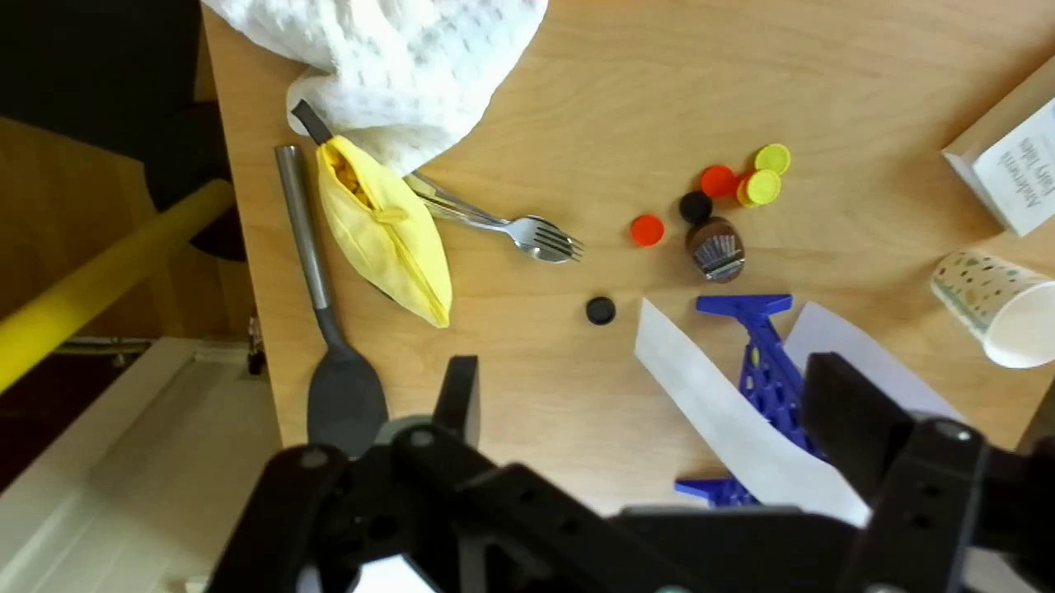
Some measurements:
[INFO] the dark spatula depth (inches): 27
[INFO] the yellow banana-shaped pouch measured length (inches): 8
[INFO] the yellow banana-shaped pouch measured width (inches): 4
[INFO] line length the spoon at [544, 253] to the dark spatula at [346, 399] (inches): 11
